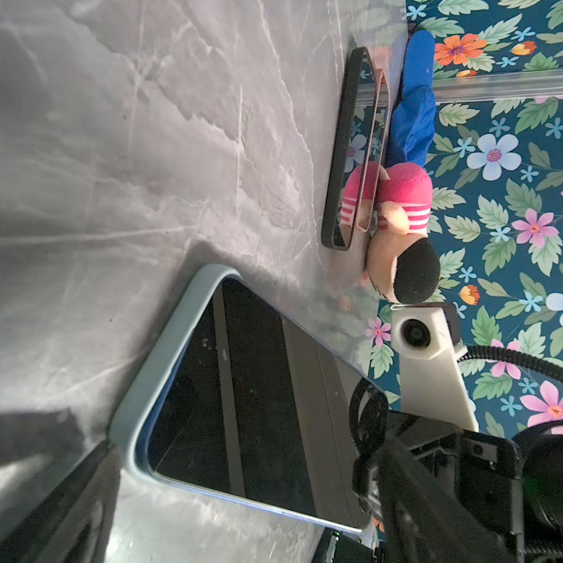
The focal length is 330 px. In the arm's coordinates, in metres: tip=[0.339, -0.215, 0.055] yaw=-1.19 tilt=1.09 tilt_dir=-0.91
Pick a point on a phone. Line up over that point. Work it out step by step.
Phone: pixel (233, 421)
Spot straight below the gripper: (174, 429)
Offset right in the image ≈ 0.024 m
Offset up in the image ≈ -0.011 m (as if seen from straight overhead; perspective puts the point's pixel above the landing spot)
Image right, in the arm's axes = (cos(yaw), sin(yaw)) = (cos(-1.19), sin(-1.19)) = (0.372, -0.928)
Image up, in the arm's axes = (-sin(yaw), cos(yaw)) = (0.928, 0.372)
Move = offset right · image right + offset up · image up = 0.024 · (0.372, -0.928) + (-0.011) · (0.928, 0.372) = (-0.001, -0.026) m
Goal = tip + move = (0.339, -0.215) + (-0.001, -0.026) = (0.338, -0.241) m
Distance to move = √((-0.001)² + (-0.026)²) = 0.026 m
Lined up before moving (within 0.02 m)? 0.026 ≥ 0.02, so no
